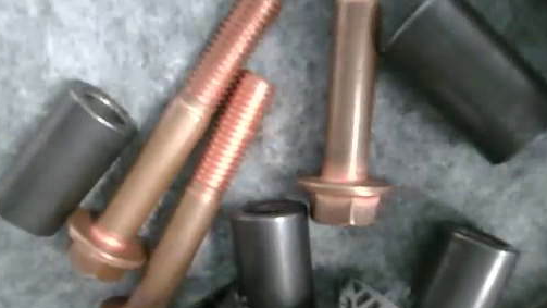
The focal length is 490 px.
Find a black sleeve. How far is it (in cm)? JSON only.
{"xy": [274, 274], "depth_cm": 11.6}
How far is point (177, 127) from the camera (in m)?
0.115
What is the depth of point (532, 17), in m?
0.108
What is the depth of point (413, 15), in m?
0.100
